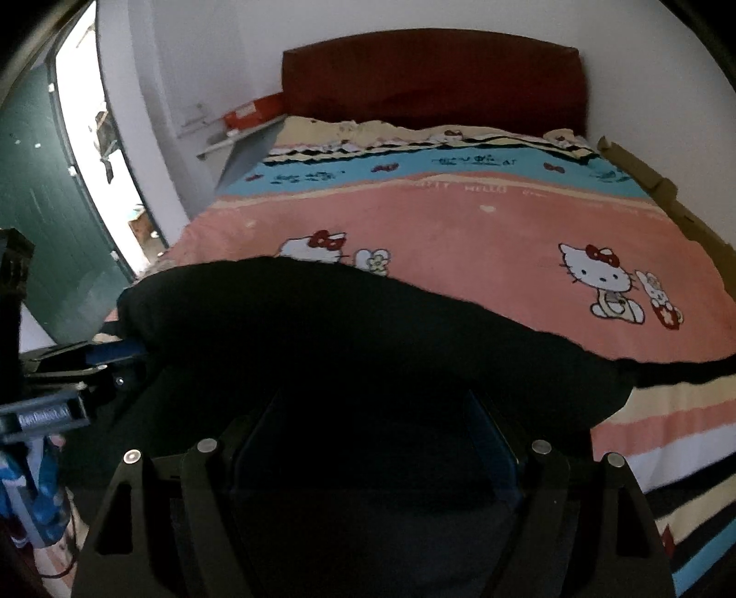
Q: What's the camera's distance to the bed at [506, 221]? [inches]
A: Approx. 19.7 inches
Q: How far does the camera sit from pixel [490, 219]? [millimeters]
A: Approx. 510 millimeters
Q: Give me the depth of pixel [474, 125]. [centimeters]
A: Approx. 99.0 centimeters
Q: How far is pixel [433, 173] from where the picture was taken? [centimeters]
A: Approx. 69.6 centimeters
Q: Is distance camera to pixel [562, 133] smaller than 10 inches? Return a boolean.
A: False
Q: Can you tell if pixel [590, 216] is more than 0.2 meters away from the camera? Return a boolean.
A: True
